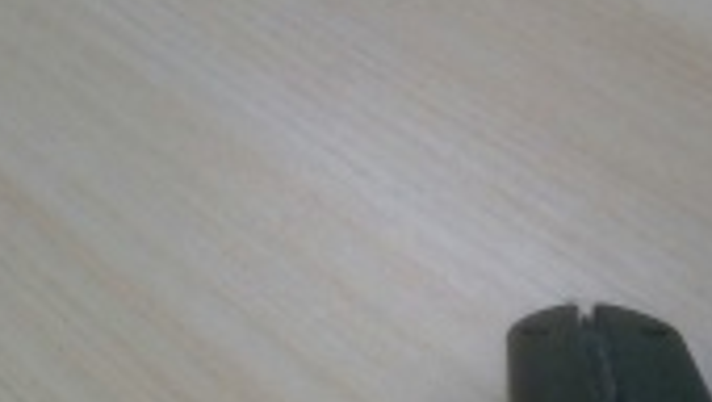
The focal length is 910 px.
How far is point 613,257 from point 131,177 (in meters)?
0.076

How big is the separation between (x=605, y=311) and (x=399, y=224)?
0.124 ft

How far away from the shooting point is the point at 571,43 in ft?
0.470

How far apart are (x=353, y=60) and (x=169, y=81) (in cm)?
3.1

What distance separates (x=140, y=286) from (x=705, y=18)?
9.5cm

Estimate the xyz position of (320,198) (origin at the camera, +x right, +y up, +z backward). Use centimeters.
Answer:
(-0.5, 0.0, -14.0)

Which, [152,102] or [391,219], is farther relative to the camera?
[152,102]

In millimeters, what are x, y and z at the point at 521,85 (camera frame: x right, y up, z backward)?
(26, 18, -142)

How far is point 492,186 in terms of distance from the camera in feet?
0.440

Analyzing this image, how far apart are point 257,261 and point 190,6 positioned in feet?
0.171

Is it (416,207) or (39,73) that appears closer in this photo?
(416,207)

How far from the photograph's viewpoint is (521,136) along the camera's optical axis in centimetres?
13.7

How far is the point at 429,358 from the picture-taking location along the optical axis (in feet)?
0.404

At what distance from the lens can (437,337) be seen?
0.124 metres

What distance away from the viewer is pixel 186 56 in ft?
0.528

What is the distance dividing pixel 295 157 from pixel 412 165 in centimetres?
1.9

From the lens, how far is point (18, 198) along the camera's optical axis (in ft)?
0.507

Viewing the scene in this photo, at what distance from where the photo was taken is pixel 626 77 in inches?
5.42

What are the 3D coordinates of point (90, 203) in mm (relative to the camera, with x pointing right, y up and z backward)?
(-40, -1, -151)

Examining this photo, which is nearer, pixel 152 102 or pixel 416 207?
pixel 416 207

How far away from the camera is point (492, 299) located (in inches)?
4.92
